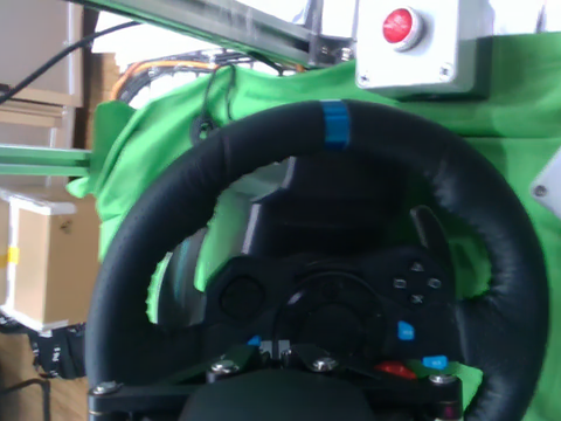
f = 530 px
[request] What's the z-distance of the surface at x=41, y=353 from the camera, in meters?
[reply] 2.196 m.
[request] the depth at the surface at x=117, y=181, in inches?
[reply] 25.5 in from the camera.
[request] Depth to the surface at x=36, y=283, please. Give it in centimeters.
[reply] Around 170.0 cm.
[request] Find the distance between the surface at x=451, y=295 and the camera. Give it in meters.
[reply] Looks like 0.325 m.
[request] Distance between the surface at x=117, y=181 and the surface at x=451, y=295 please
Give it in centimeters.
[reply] They're about 45.2 cm apart.
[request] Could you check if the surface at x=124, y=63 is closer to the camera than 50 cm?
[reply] No.
